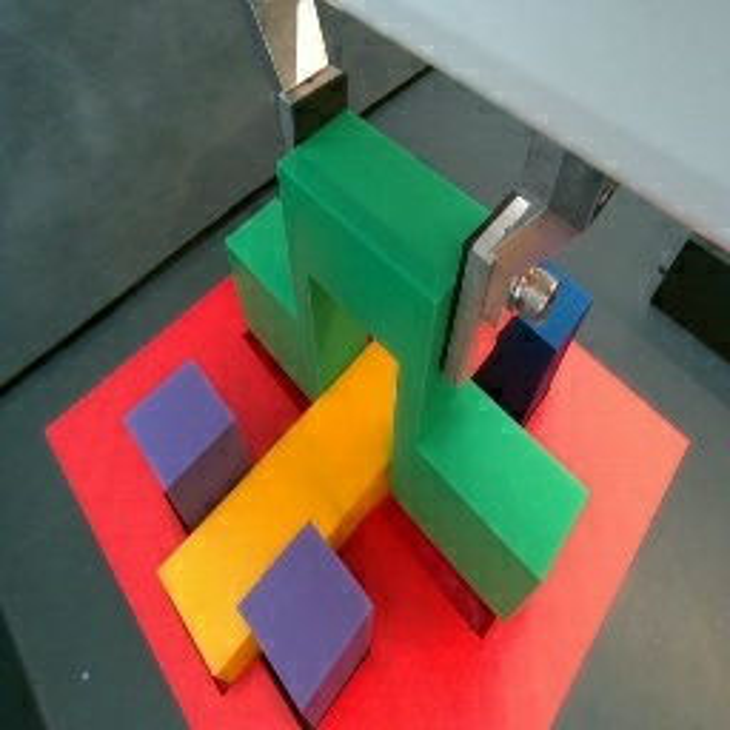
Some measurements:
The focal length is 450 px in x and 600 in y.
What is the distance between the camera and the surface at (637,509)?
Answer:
206 mm
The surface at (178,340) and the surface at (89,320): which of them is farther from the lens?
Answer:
the surface at (89,320)
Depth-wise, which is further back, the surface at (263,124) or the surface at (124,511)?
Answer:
the surface at (263,124)
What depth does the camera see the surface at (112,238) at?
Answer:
318 mm
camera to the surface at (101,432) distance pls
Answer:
221 mm
